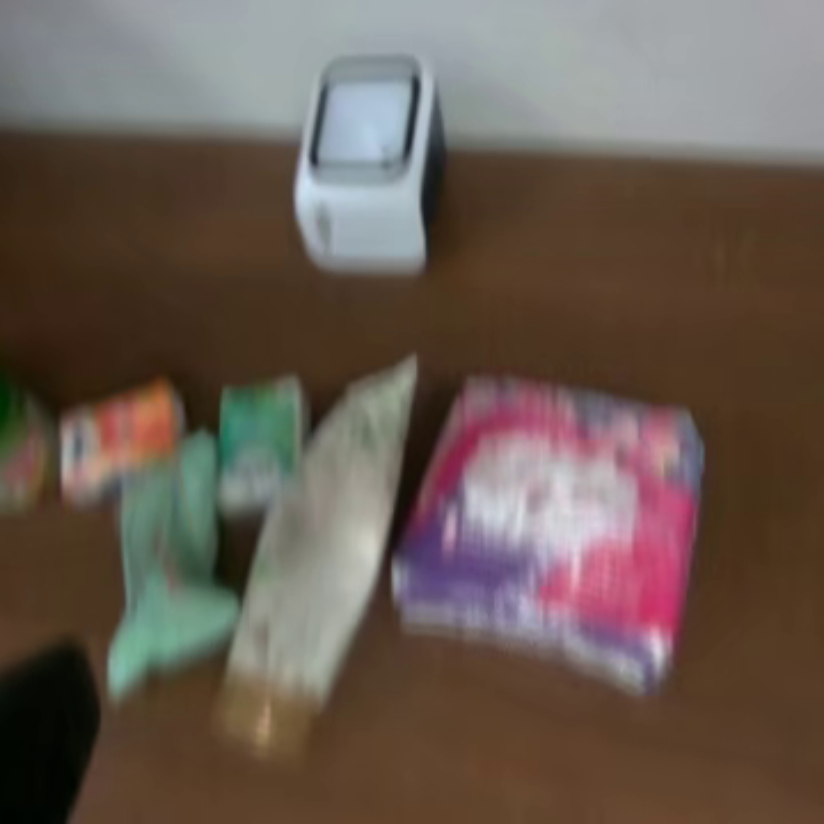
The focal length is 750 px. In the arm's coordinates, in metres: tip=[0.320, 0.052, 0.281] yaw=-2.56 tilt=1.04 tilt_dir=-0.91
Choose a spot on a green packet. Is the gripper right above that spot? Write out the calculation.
Green packet: at (262, 410)
Spot straight below the gripper: below the picture
Offset right in the picture ≈ -0.157 m
Offset up in the picture ≈ 0.230 m
Picture right, in the arm's axes = (cos(yaw), sin(yaw)) = (cos(-2.56), sin(-2.56)) = (-0.836, -0.549)
Picture up, in the arm's axes = (-sin(yaw), cos(yaw)) = (0.549, -0.836)
Move = offset right × picture right + offset up × picture up = -0.157 × (-0.836, -0.549) + 0.230 × (0.549, -0.836) = (0.258, -0.106) m
Target = tip + move = (0.320, 0.052) + (0.258, -0.106) = (0.578, -0.054) m
Length of the move = √(0.258² + (-0.106)²) = 0.279 m
Lined up (within 0.02 m)? 0.279 ≥ 0.02, so no
